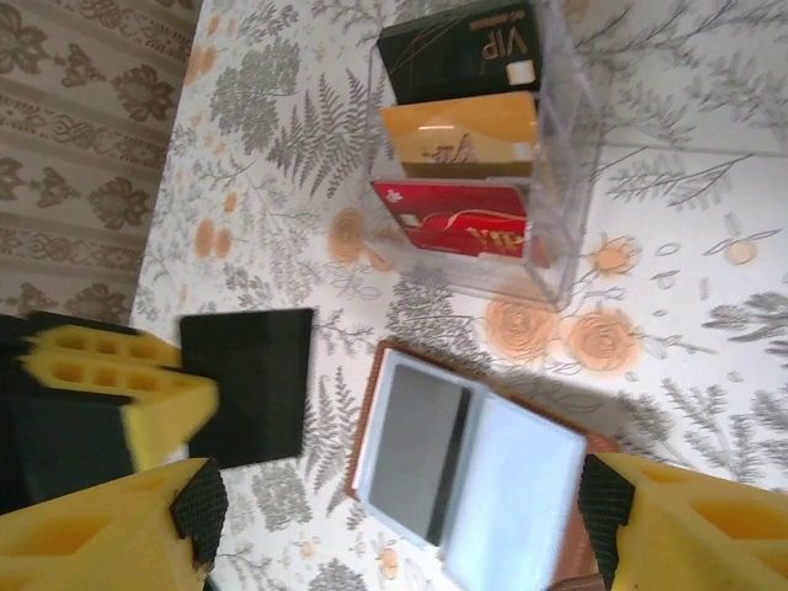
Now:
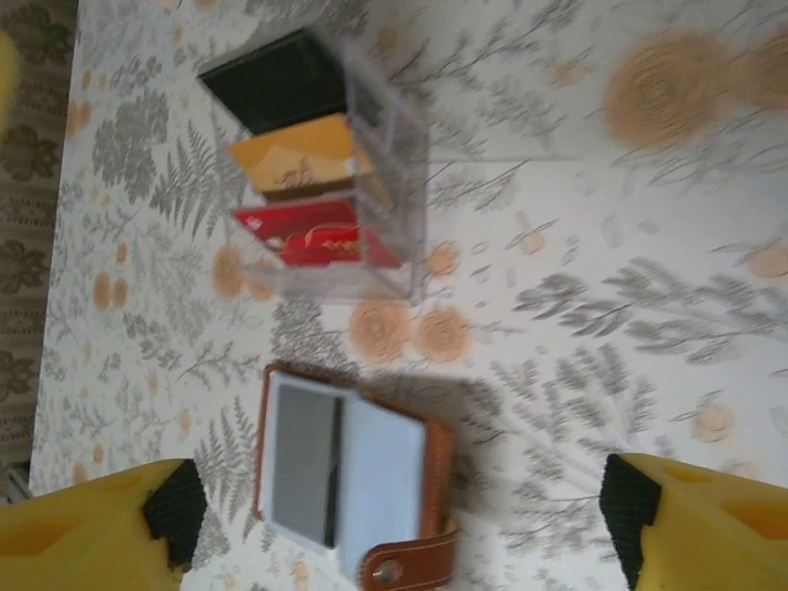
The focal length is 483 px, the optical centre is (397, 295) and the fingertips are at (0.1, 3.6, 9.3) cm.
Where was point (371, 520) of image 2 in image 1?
[495, 529]
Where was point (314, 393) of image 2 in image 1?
[437, 379]
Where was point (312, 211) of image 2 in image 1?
[468, 193]
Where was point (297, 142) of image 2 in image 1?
[463, 117]
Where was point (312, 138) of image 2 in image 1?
[483, 115]
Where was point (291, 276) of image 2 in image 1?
[424, 254]
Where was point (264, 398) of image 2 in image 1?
[373, 374]
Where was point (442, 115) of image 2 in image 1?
[639, 92]
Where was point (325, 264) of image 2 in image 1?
[473, 253]
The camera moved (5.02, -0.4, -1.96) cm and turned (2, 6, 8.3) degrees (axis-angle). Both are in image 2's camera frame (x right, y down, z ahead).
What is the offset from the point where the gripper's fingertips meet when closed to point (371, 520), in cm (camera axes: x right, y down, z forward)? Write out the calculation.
Same point in image 1: (495, 529)
Lens distortion: small
With the camera's turn undone = (495, 529) rotated by (-2, -6, -8.3) degrees = (478, 532)
Parallax in x = 478 - 371 = 107 px
Pixels from centre = 478 - 397 = 81 px
Depth = (focal length · move right - pixels from centre · move ahead) / parallax = (483 · 5.02 - 81 · (-1.96)) / 107 = (2424.66 - (-158.76)) / 107 = 2583.42 / 107 = 24.1 cm
Right of the camera ≈ -1.3 cm
Down from the camera ≈ 11.4 cm
Offset = (right, down, depth) - fingertips = (-1.3, 11.4, 24.1) - (0.1, 3.6, 9.3) = (-1.4, 7.8, 14.8) cm
If I closed now, would that point be between the fingertips? no
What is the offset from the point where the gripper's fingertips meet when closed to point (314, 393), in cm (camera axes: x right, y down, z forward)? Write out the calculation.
Same point in image 1: (437, 379)
Lens distortion: small
With the camera's turn undone = (437, 379) rotated by (-2, -6, -8.3) degrees = (400, 393)
Parallax in x = 400 - 314 = 86 px
Pixels from centre = 400 - 397 = 3 px
Depth = (focal length · move right - pixels from centre · move ahead) / parallax = (483 · 5.02 - 3 · (-1.96)) / 86 = (2424.66 - (-5.88)) / 86 = 2430.54 / 86 = 28.3 cm
Right of the camera = (x - centre x) · depth / focal length = (314 - 397) · 28.3 / 483 = -4.9 cm
Down from the camera = (y - centre y) · depth / focal length = (393 - 295) · 28.3 / 483 = 5.7 cm
Offset = (right, down, depth) - fingertips = (-4.9, 5.7, 28.3) - (0.1, 3.6, 9.3) = (-5.0, 2.1, 19.0) cm
If I closed now, would that point be between the fingertips? no
